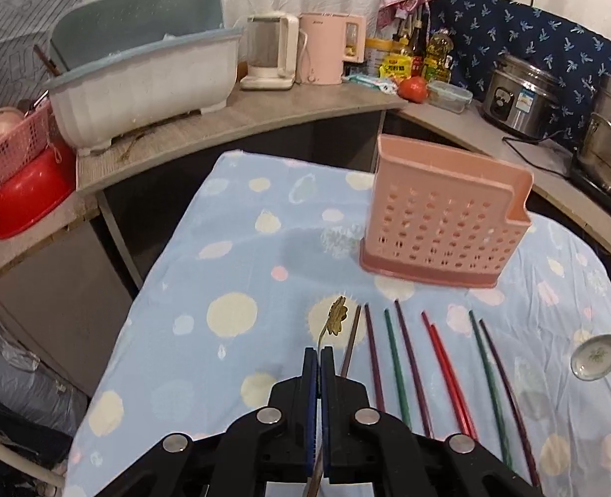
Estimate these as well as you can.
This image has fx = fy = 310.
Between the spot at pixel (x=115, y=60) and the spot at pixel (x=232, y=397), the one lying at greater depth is the spot at pixel (x=115, y=60).
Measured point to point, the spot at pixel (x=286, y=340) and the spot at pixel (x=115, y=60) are 0.516 m apart.
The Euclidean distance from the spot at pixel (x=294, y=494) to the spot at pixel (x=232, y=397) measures 0.099 m.
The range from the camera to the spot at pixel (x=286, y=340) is 0.280 m.
